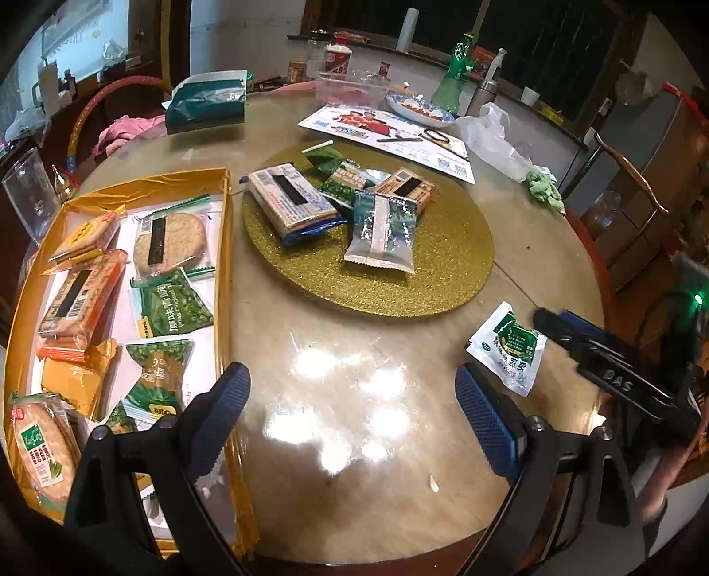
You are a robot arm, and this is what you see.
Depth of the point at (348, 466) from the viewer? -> 0.178 metres.
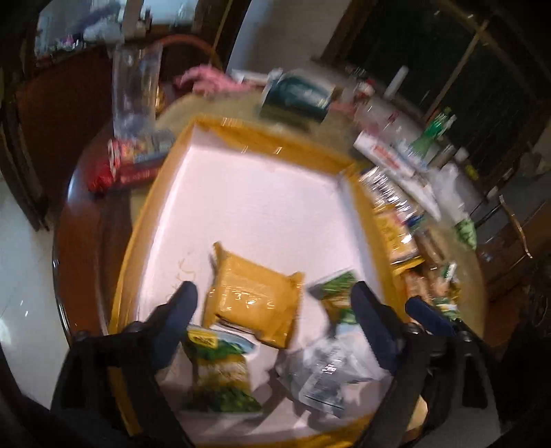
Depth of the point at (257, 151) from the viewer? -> 0.260 metres.
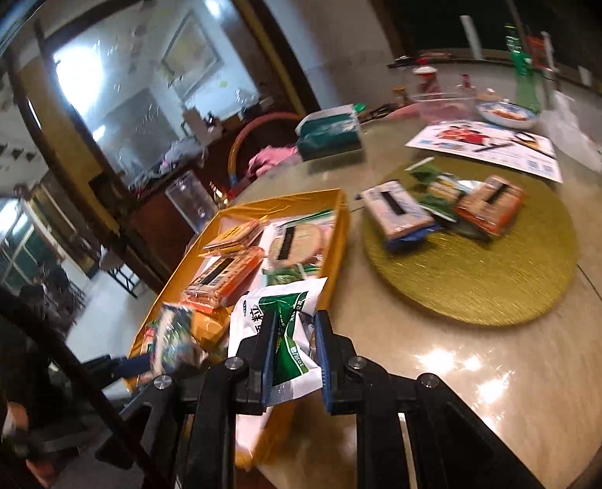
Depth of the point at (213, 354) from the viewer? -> 0.218 metres.
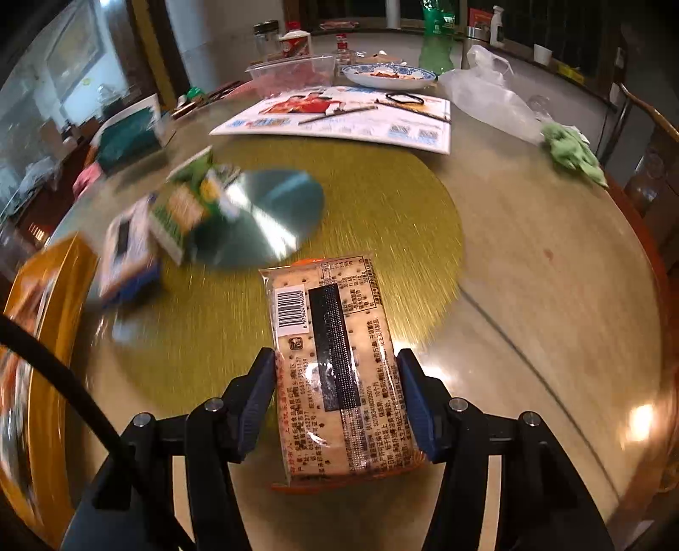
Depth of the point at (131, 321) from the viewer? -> 0.158 metres.
